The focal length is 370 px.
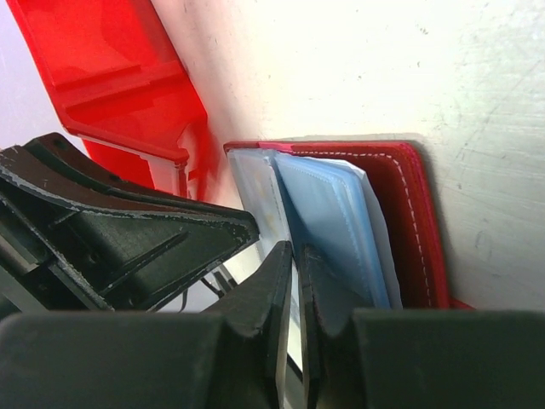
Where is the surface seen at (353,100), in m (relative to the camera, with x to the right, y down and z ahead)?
(0.021, -0.027, 0.093)

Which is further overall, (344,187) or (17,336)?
(344,187)

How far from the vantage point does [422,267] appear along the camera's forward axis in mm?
90

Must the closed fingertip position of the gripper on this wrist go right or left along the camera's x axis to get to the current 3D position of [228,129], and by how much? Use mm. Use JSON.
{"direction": "left", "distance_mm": 33}

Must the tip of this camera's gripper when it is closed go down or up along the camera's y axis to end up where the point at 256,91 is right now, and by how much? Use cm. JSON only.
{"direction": "up", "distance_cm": 6.4}

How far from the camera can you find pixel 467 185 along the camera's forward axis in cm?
7.0

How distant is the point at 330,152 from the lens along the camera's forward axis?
111 mm

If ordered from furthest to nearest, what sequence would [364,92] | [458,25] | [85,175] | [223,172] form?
1. [223,172]
2. [85,175]
3. [364,92]
4. [458,25]

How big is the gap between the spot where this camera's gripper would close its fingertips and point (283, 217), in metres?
0.013

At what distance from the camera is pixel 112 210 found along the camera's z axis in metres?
0.179

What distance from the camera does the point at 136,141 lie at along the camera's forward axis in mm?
217

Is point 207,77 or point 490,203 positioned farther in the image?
point 207,77

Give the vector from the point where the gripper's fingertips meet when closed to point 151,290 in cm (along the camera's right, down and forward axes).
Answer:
(-7.2, 2.7, 5.0)

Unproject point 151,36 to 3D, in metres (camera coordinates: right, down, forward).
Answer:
(-0.078, -0.109, 0.245)

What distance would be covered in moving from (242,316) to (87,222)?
14.0 cm

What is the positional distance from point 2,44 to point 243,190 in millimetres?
598

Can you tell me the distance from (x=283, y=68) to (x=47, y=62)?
0.166 metres

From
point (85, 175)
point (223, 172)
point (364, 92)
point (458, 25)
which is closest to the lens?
point (458, 25)

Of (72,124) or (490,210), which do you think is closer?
(490,210)

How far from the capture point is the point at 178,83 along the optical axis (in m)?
0.240

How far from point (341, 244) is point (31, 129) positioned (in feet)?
2.219

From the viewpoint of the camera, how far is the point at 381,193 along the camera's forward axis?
0.314 feet

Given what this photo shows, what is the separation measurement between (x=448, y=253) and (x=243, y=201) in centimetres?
14.5

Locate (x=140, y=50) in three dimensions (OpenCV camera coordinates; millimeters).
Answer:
(-82, -97, 238)

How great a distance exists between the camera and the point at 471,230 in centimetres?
7.4

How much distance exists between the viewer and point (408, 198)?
85mm

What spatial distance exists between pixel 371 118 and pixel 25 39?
22.1 centimetres
